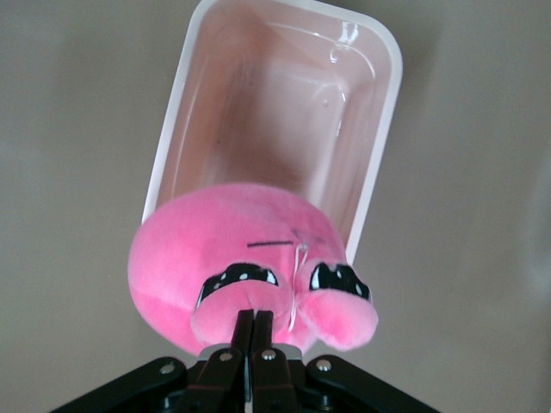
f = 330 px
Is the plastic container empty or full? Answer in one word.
Empty
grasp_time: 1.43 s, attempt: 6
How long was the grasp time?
1.43 s
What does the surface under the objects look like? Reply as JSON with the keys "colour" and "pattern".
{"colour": "grey", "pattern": "plain"}
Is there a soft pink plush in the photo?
Yes, there is a soft pink plush by the gripper.
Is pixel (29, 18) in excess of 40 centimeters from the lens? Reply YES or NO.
YES
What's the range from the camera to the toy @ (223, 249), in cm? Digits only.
19.9
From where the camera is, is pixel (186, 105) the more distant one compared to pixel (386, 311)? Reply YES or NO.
NO
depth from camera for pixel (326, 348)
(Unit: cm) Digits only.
51.0
